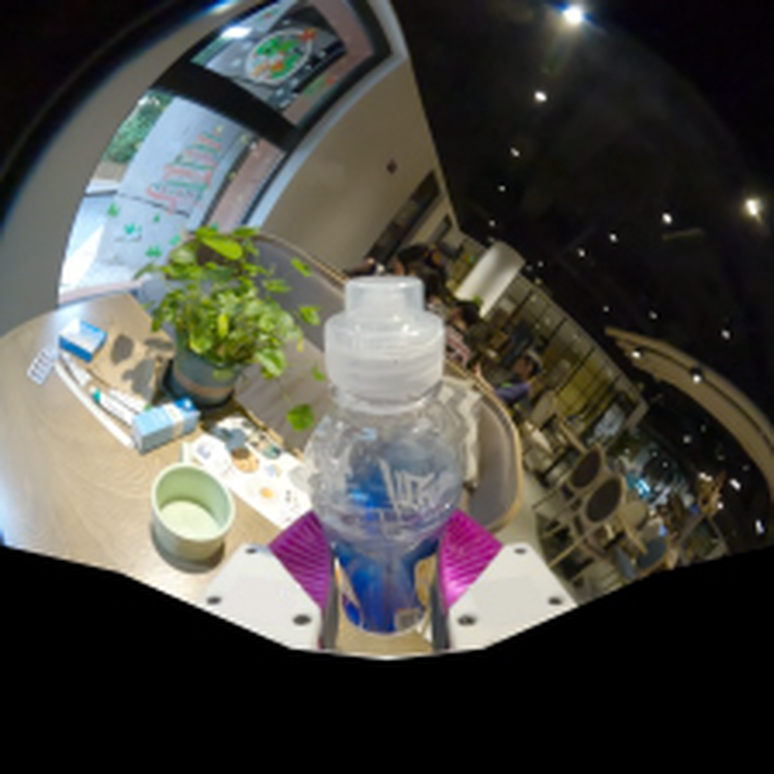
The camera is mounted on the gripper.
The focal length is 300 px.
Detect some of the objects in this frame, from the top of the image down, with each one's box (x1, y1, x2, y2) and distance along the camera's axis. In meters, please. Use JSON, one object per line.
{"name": "green potted plant", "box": [135, 228, 321, 428], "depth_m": 0.360}
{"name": "white cylindrical lampshade", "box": [456, 242, 525, 314], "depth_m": 4.656}
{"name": "blue and white box", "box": [131, 401, 200, 453], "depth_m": 0.329}
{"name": "white illustrated paper", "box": [194, 415, 311, 529], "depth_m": 0.446}
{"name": "light green cup", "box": [152, 463, 235, 560], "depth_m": 0.308}

